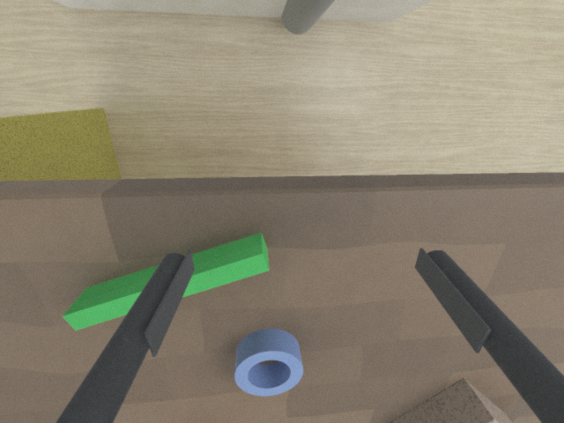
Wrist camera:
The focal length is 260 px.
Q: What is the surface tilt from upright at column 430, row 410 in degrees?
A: 0
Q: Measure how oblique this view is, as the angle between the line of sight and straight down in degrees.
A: 25
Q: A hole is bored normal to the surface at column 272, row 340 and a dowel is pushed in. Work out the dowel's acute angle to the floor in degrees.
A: 0
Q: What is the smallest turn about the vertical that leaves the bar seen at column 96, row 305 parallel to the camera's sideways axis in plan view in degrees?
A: 17
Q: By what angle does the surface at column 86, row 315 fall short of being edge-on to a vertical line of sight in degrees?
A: 90
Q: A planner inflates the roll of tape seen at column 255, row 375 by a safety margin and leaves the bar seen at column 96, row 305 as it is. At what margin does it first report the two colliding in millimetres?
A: 68
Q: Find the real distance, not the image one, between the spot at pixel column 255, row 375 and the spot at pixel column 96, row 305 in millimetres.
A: 126
